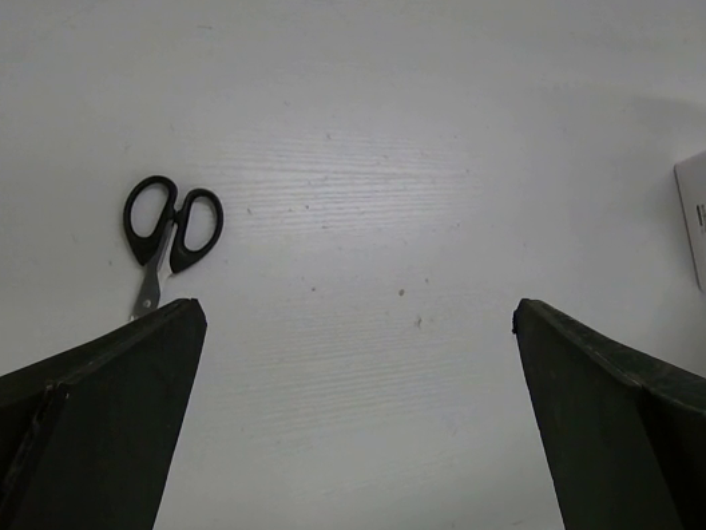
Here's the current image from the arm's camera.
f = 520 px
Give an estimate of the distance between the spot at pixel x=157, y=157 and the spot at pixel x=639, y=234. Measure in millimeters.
444mm
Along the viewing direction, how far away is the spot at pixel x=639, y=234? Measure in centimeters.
50.2cm
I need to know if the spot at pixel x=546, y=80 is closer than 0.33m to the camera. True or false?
false
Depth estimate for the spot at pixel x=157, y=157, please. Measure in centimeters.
37.2cm
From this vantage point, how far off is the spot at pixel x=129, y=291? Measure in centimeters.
35.1cm
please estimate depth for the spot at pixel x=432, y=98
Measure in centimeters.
45.3cm
